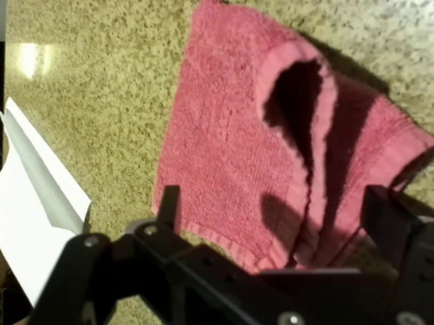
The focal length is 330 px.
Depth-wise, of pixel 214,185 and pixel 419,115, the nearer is pixel 419,115.
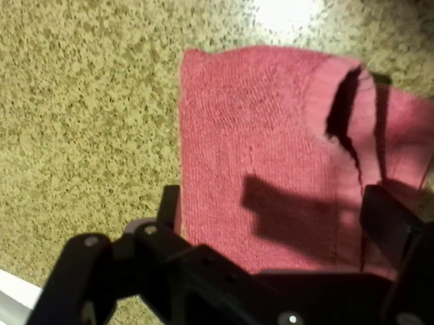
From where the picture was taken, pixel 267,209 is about 8.2in away.
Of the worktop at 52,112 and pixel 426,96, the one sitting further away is the worktop at 52,112.
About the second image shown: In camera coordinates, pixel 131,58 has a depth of 9.6in.
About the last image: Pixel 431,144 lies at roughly 6.9in from the camera.
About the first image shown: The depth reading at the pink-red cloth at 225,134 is 8.2in.
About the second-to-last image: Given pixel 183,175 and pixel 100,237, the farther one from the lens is pixel 183,175.
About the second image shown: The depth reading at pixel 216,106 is 7.9in.
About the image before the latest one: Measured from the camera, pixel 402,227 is 5.1in away.
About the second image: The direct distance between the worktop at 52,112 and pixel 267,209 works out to 8.2in.
